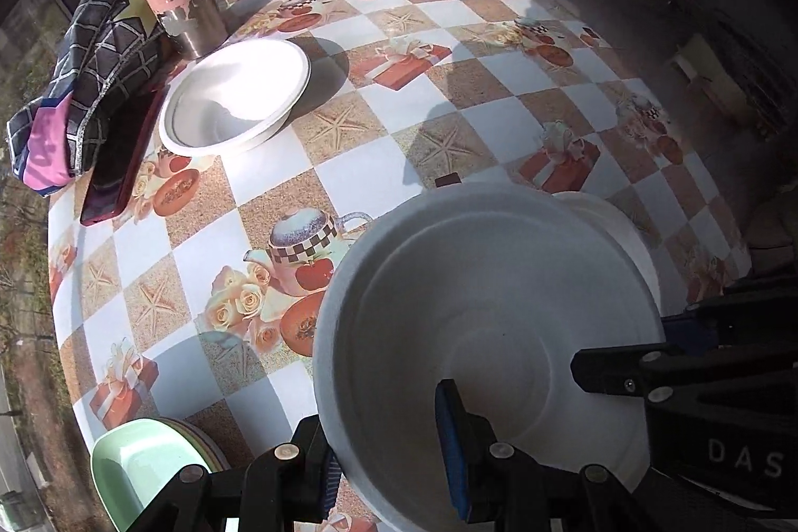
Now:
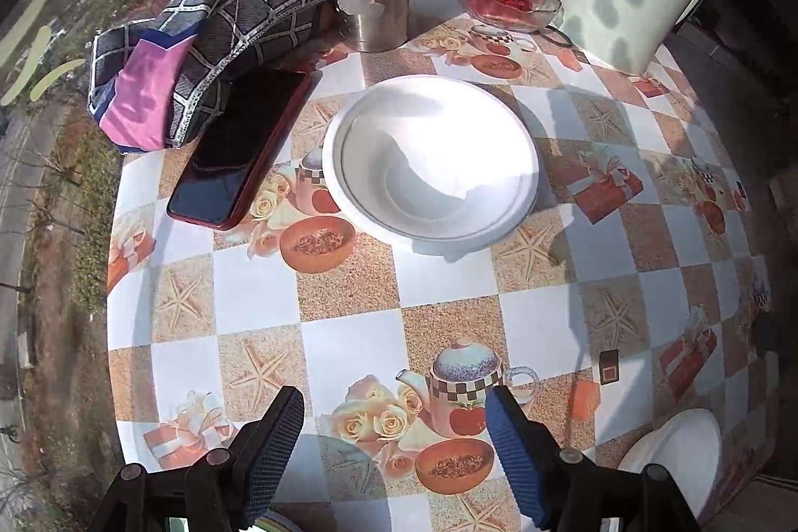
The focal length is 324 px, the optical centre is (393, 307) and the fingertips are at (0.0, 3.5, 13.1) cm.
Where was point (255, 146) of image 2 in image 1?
[130, 152]
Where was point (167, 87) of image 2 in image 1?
[61, 132]
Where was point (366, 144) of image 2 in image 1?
[195, 112]
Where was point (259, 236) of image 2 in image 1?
[139, 207]
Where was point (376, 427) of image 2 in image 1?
[239, 308]
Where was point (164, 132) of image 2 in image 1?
[67, 165]
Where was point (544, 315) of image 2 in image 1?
[361, 168]
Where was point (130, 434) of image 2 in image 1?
[81, 410]
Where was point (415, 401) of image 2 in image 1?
[263, 273]
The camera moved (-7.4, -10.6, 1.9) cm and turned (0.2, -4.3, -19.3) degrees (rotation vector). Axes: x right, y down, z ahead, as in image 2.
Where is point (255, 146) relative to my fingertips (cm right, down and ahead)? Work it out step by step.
In image 1: (130, 152)
Lens distortion: too large to triangulate
Depth ≈ 21.1 cm
Right of the camera ≈ -10.7 cm
Down from the camera ≈ -12.4 cm
Offset = (right, down, depth) − fingertips = (-10.7, -12.4, 21.1) − (0.0, 3.5, 13.1) = (-10.7, -15.9, 8.0) cm
Between the fingers? no
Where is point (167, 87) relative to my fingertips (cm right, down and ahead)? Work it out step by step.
In image 1: (61, 132)
Lens distortion: too large to triangulate
Depth ≈ 14.6 cm
Right of the camera ≈ -16.0 cm
Down from the camera ≈ -15.6 cm
Offset = (right, down, depth) − fingertips = (-16.0, -15.6, 14.6) − (0.0, 3.5, 13.1) = (-16.0, -19.1, 1.5) cm
Between the fingers? no
